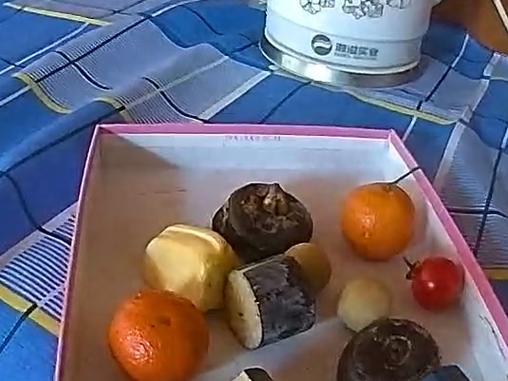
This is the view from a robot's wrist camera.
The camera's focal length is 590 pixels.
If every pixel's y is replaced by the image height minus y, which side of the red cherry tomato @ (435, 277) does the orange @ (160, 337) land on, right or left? Left
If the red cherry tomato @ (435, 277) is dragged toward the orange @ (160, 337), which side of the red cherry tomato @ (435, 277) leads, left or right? Left
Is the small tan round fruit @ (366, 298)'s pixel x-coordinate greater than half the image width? Yes
